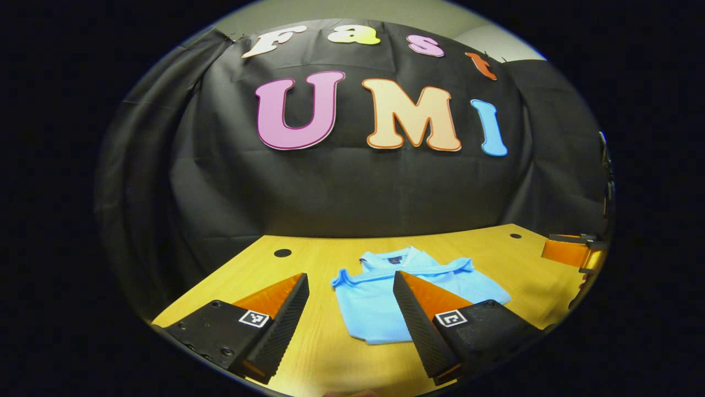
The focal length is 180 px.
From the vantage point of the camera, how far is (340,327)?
20.3cm

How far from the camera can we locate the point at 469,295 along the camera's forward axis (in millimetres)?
226

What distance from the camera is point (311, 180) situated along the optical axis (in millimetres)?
547

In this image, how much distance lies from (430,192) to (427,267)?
0.940 ft

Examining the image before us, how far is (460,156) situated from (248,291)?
730mm

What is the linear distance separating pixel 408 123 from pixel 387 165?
0.17 metres

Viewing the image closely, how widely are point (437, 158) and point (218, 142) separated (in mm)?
795

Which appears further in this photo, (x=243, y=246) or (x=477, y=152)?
(x=243, y=246)

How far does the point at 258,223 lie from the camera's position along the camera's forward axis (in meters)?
0.58

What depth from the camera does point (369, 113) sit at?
0.49m

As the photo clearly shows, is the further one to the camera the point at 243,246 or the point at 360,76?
the point at 243,246

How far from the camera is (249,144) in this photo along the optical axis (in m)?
0.51

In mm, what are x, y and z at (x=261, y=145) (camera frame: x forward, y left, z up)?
(517, 311, 224)

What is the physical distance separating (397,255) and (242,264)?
16.41 inches

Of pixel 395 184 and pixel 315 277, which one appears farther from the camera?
pixel 395 184

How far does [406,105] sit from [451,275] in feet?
1.86

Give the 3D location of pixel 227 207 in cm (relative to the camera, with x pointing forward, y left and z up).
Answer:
(54.2, 46.9, -2.0)

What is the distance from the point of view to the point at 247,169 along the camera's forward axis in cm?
53.0

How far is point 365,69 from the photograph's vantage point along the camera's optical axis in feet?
1.51

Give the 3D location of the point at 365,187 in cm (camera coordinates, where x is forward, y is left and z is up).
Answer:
(54.3, -4.1, 5.4)

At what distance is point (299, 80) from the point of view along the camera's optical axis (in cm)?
46.8
